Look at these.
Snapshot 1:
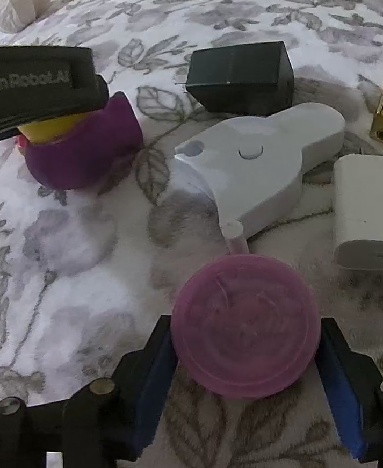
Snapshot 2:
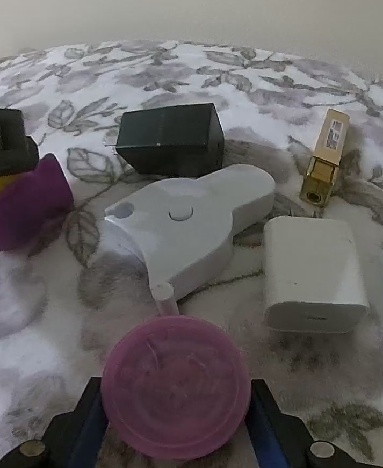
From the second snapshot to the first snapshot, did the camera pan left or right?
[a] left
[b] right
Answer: [a]
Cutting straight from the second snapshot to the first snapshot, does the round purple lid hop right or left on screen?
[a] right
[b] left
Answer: [a]
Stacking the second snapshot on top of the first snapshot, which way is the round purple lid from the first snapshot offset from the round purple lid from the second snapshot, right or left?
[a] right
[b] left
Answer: [a]
